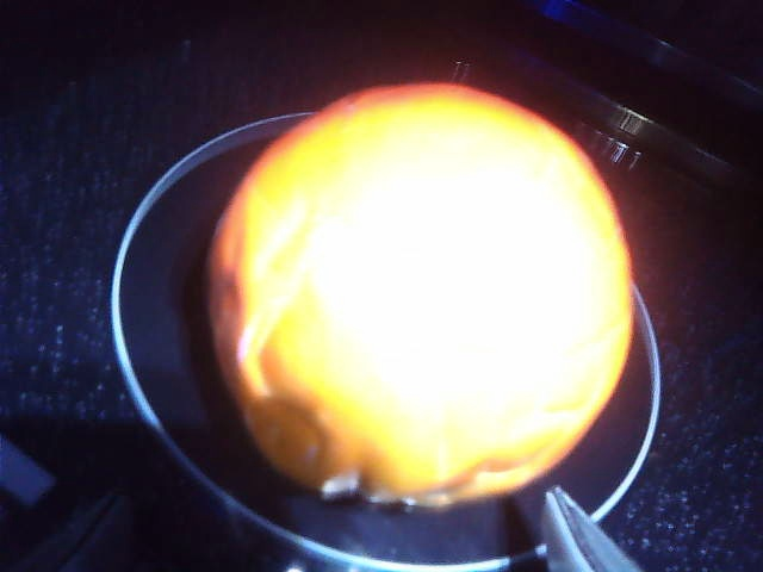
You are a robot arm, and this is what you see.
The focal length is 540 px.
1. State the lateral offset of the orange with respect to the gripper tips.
1.3 cm to the right
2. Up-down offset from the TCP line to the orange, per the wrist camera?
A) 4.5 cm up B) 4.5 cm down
A)
